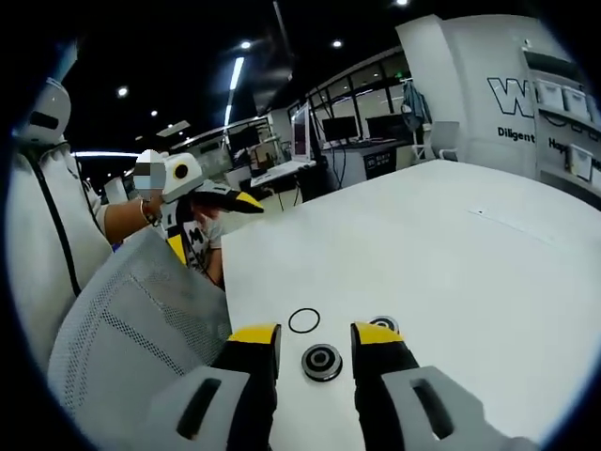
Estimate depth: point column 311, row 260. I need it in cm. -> 37.7 centimeters
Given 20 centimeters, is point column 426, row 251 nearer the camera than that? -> no
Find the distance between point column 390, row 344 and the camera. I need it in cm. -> 7.8 centimeters
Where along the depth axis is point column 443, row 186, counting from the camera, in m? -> 0.553 meters
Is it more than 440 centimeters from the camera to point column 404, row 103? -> no
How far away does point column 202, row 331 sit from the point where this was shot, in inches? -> 8.9 inches
